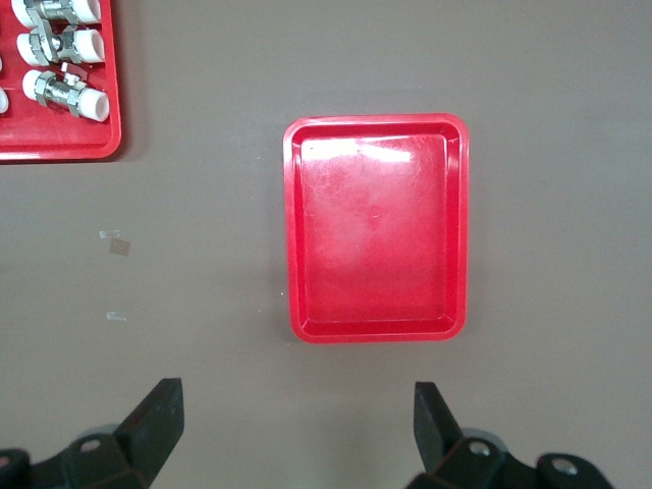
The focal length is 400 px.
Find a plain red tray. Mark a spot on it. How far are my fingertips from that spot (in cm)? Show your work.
Where the fingertips would meet: pixel (302, 389), depth ≈ 16.4 cm
Plain red tray: pixel (377, 183), depth ≈ 59.0 cm
Forward = object depth - fingertip depth = 59.0 - 16.4 = 42.6 cm
Right of the fingertips ≈ 8.4 cm
Down from the fingertips ≈ -15.3 cm
Straight-line distance = sqrt(forward^2 + right^2 + down^2) = sqrt(42.6^2 + 8.4^2 + (-15.3)^2) = 46.0 cm
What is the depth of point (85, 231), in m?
0.606
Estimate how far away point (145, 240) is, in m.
0.607
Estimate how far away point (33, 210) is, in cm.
60.1
